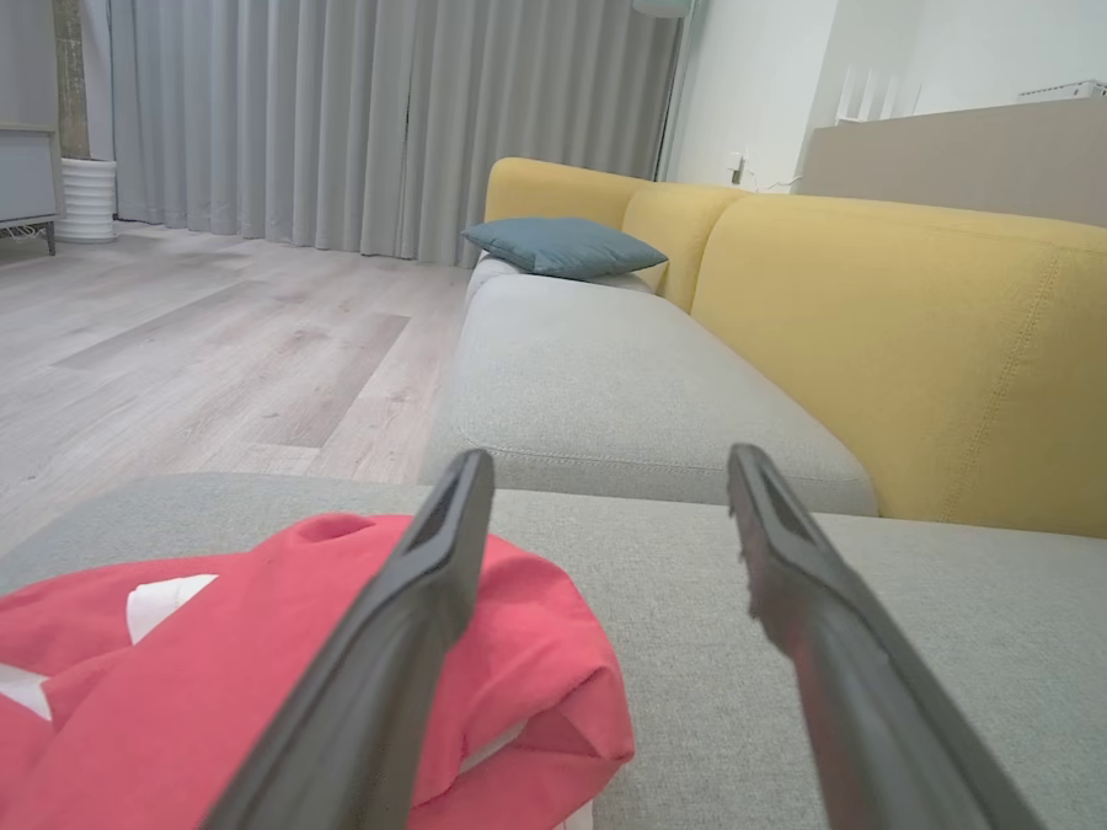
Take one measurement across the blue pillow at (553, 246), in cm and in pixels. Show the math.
Real size ~ 65.6 cm
Opposite edges: (462, 234), (667, 261)
Size in pixels = sqrt((667 - 462)**2 + (261 - 234)**2) = 207 px
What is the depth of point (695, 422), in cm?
75.9
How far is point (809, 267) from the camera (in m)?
1.09
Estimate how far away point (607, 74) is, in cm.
344.7
